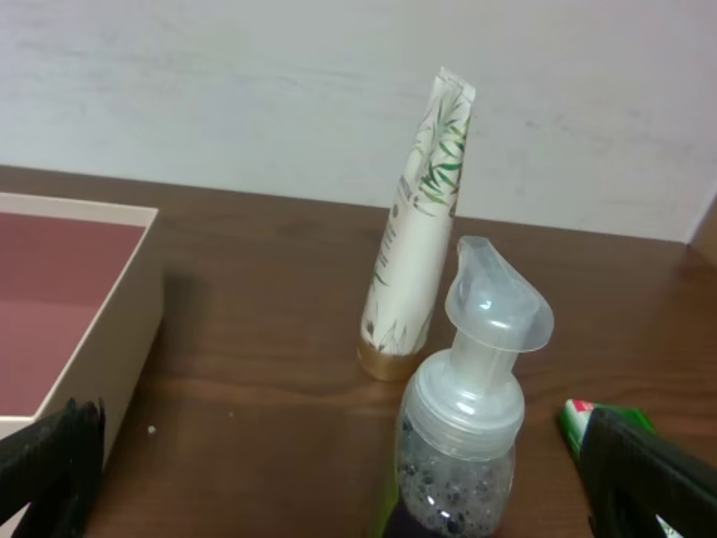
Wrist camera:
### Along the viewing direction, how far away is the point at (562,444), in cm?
33.0

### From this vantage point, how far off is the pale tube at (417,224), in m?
0.290

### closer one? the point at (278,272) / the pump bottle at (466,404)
pump bottle at (466,404)

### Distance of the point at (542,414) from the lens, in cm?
35.2

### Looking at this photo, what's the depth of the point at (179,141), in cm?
56.4

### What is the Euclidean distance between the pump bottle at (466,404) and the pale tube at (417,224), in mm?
143

